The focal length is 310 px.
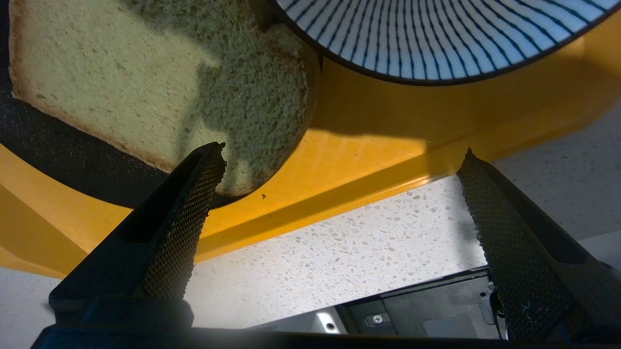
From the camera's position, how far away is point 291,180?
19.8 cm

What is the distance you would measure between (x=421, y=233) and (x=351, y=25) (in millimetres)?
155

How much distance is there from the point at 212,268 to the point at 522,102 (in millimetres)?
241

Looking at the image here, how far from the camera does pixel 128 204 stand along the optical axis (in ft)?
0.652

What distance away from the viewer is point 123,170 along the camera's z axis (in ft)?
0.626

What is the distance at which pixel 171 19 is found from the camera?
0.417 feet

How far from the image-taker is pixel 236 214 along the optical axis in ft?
0.716

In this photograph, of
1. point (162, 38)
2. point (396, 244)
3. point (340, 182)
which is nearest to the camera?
point (162, 38)

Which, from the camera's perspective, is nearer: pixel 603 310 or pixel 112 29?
pixel 603 310

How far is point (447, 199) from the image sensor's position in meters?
0.197

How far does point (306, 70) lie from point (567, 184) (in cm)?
16.7

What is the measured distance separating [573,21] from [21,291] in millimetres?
451

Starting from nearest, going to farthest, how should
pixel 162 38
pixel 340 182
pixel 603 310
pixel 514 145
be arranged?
pixel 603 310
pixel 162 38
pixel 514 145
pixel 340 182

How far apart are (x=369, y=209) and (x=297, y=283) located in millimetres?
97

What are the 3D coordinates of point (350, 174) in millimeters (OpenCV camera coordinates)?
(23, -1, 191)

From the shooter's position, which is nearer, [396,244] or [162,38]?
[162,38]

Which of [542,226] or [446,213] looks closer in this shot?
[542,226]

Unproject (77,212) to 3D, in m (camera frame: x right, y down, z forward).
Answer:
(-0.177, 0.027, 0.235)

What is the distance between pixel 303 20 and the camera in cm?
9.2

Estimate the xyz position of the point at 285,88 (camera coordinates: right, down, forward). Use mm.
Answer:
(-11, -37, 132)

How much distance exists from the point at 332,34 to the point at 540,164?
0.494 feet

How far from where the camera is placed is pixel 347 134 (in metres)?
0.177

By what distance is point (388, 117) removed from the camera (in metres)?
0.169
